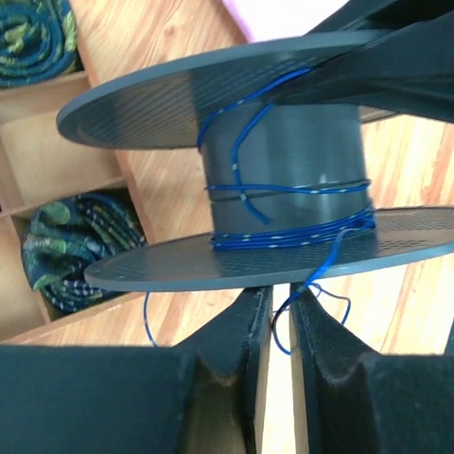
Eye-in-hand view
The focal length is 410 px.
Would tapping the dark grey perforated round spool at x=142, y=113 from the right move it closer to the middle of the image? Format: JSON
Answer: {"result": "no"}
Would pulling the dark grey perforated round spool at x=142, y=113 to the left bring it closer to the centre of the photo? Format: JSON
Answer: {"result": "no"}
